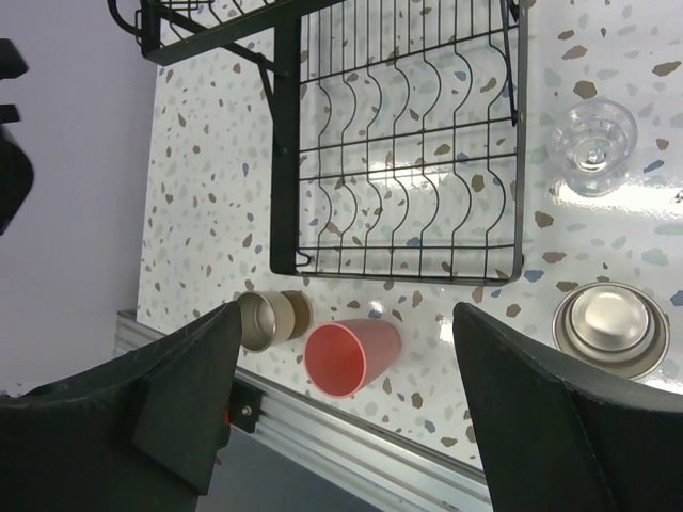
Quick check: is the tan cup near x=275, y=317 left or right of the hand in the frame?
Left

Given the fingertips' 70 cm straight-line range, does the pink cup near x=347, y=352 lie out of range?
No

